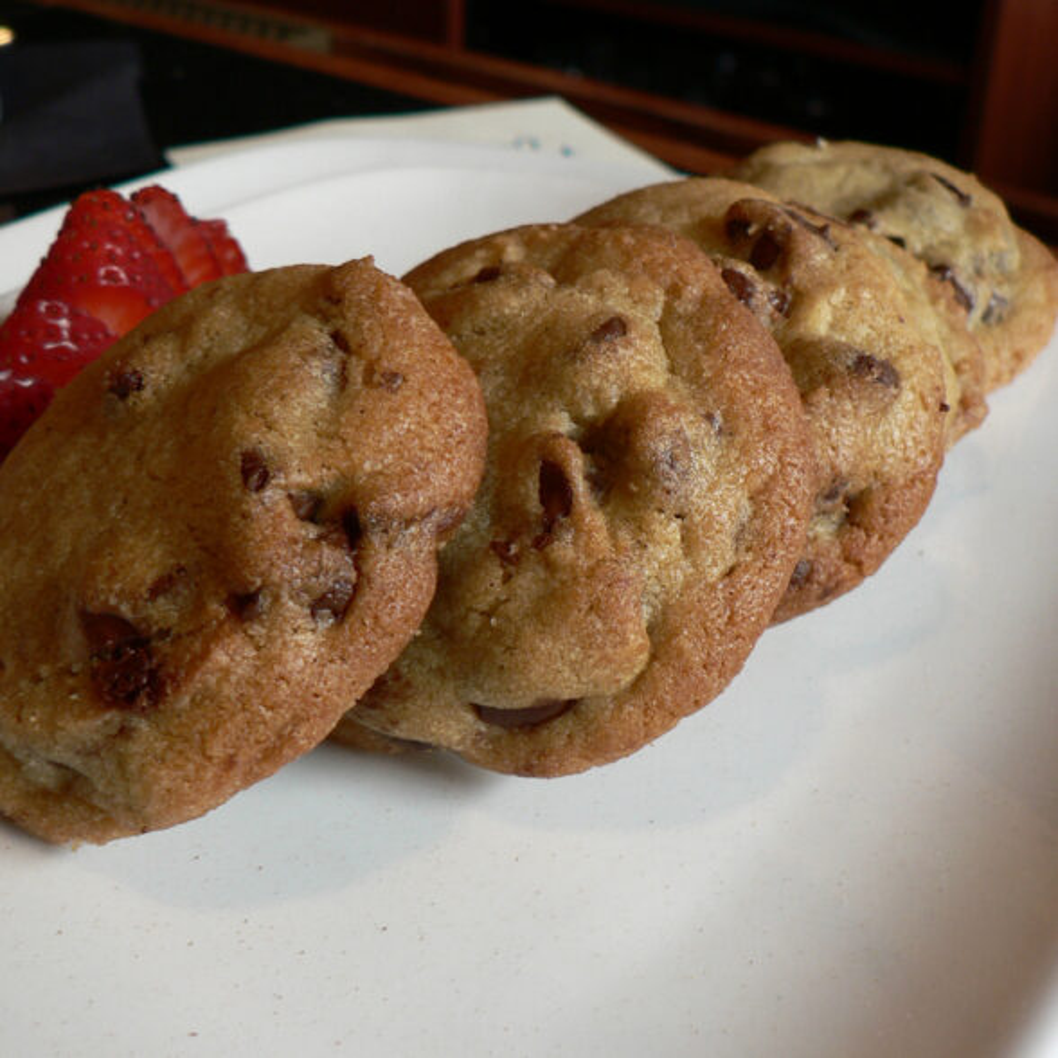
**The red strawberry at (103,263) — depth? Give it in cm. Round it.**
30

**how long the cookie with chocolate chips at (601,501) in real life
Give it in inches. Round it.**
3

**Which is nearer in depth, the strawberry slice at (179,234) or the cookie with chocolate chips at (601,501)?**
cookie with chocolate chips

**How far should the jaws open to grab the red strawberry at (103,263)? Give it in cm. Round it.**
2

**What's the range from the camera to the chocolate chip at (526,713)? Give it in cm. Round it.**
24

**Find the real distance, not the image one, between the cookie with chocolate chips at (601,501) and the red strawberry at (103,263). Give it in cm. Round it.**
10

